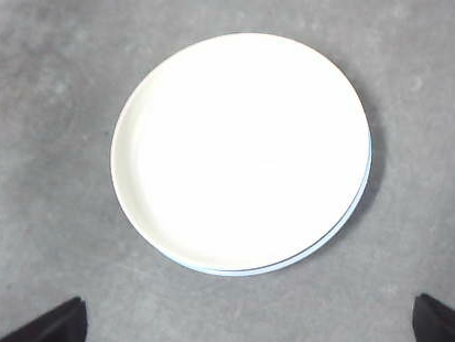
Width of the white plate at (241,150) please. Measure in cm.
21.3
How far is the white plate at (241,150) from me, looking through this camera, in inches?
16.5
